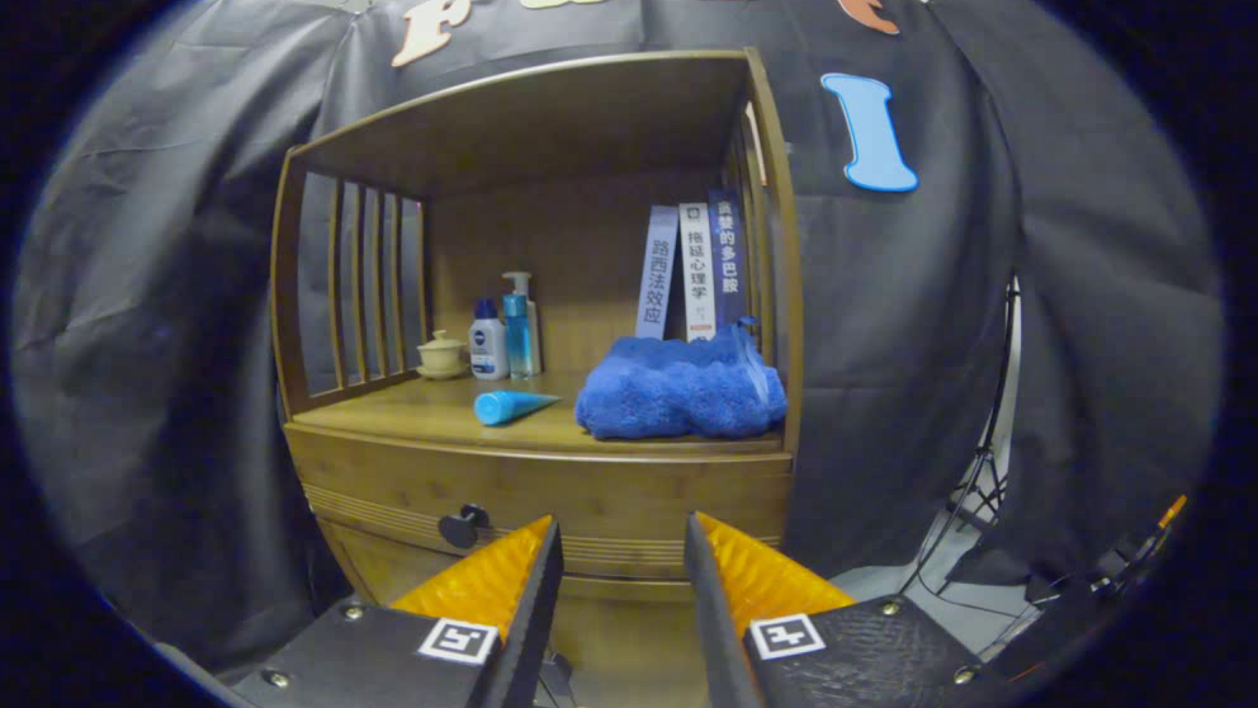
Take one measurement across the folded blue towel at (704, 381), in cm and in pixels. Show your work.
Real size ≈ 15.4 cm
Edges: (584, 383), (780, 381)
Size in pixels = √((780 − 584)² + (383 − 381)²) = 196 px
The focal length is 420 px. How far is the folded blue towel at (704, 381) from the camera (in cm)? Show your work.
Depth = focal length × real size ÷ size in pixels = 420 × 15.4 ÷ 196 = 33.0 cm
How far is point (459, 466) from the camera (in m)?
0.33
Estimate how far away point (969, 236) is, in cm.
59.5
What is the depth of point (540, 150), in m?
0.50
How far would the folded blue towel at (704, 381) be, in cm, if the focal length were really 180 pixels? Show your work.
Depth = focal length × real size ÷ size in pixels = 180 × 15.4 ÷ 196 = 14.1 cm
